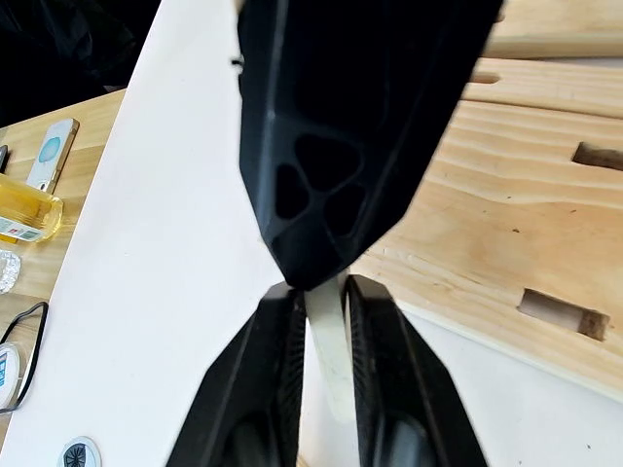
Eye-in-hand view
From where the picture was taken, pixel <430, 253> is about 0.17 m away.
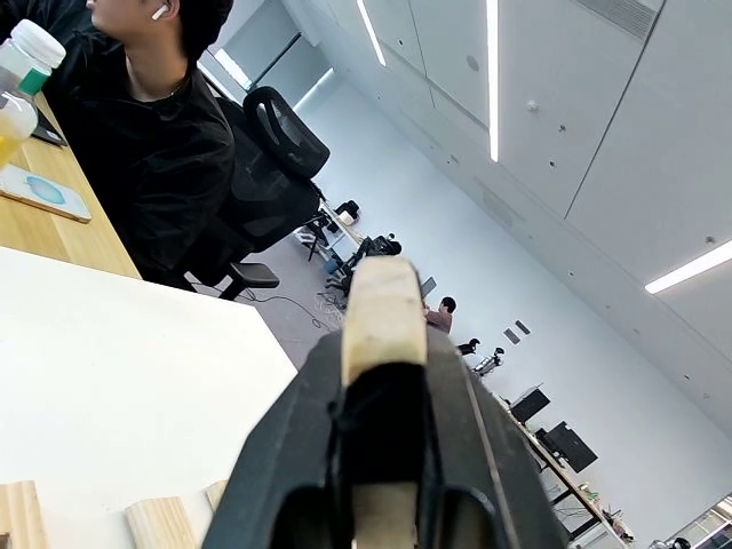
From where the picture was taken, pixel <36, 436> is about 0.27 m away.
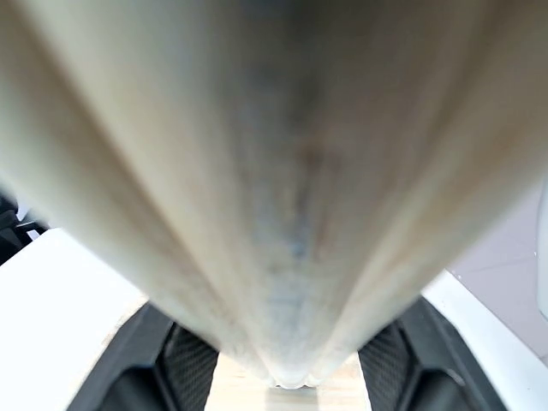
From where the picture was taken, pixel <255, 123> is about 0.04 m away.
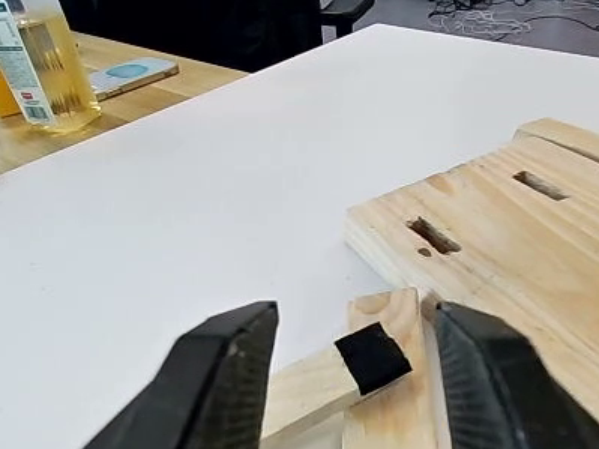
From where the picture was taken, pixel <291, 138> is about 0.42 m away.
